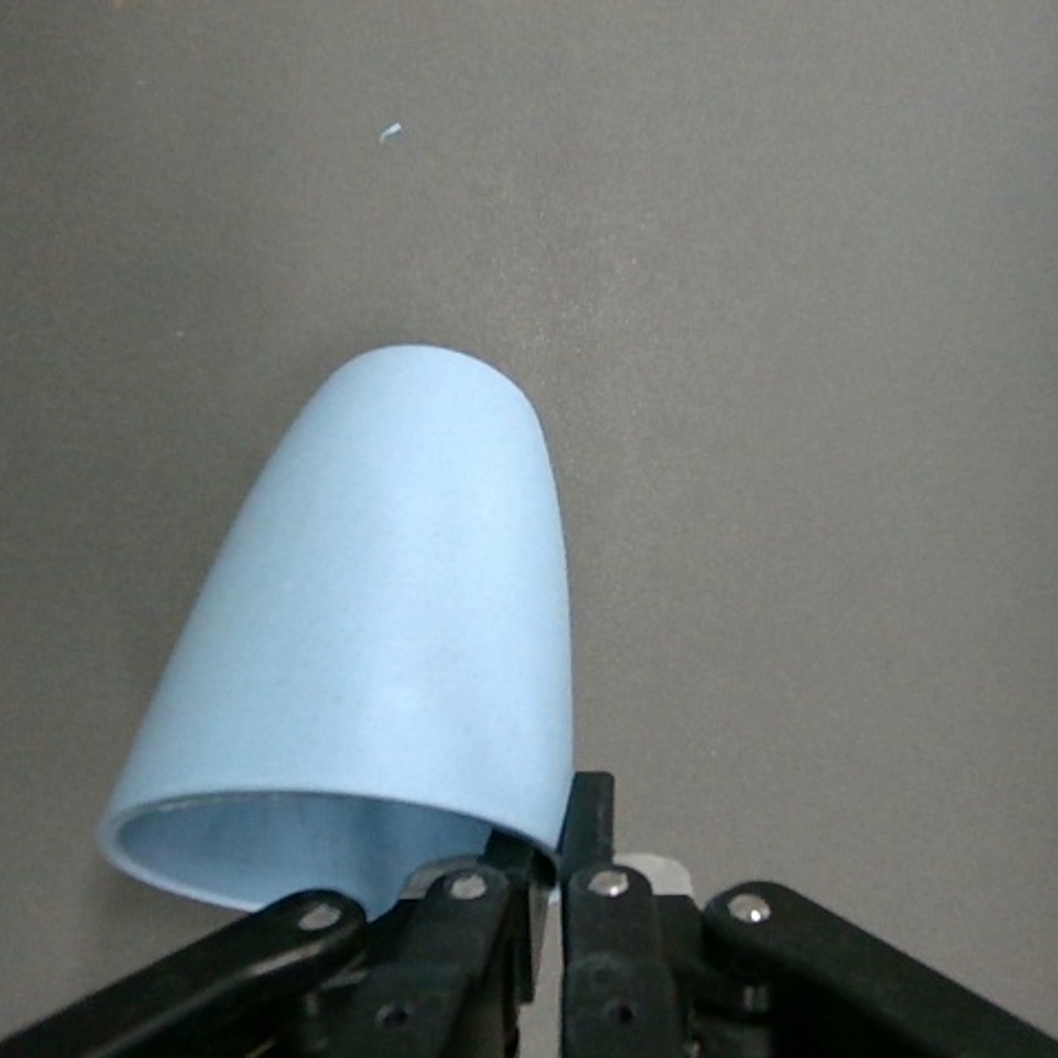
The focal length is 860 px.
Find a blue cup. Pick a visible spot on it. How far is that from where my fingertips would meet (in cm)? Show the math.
Where the fingertips would meet: at (563, 861), depth ≈ 16.4 cm
Blue cup: at (362, 704), depth ≈ 12.6 cm
Forward = object depth - fingertip depth = 12.6 - 16.4 = -3.8 cm
Right of the fingertips ≈ -2.7 cm
Down from the fingertips ≈ -3.8 cm
Straight-line distance = √(forward² + right² + down²) = √((-3.8)² + (-2.7)² + (-3.8)²) = 6.0 cm
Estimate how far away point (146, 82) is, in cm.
23.1
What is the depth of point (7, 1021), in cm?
17.7
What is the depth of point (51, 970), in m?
0.181
